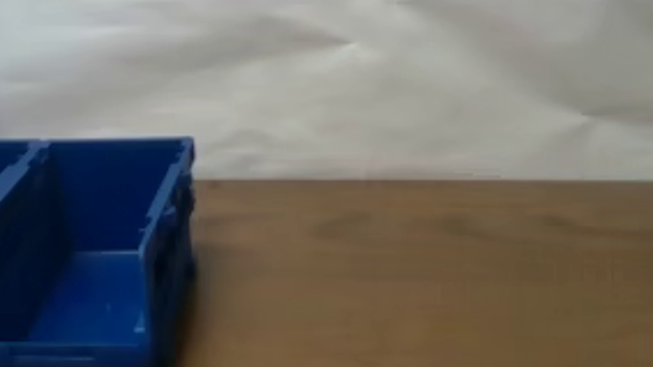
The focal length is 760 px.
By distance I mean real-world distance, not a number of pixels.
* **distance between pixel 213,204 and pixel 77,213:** 12.2 cm.
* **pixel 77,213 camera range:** 49.1 cm.
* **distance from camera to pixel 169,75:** 56.9 cm.
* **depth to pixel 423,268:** 49.7 cm.
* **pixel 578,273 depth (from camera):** 49.3 cm.
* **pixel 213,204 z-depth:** 58.5 cm.
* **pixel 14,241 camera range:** 40.4 cm.
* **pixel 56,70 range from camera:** 56.9 cm.
